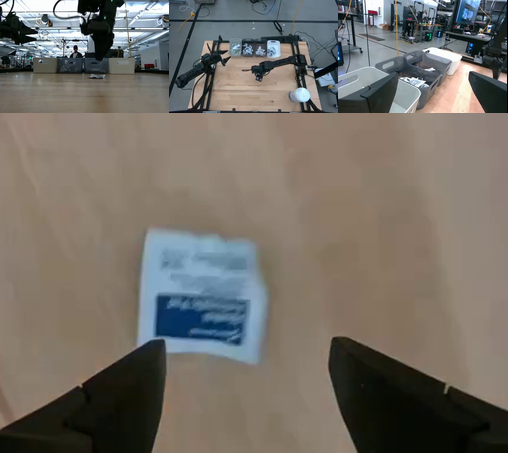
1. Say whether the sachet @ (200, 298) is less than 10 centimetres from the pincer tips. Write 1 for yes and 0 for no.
1
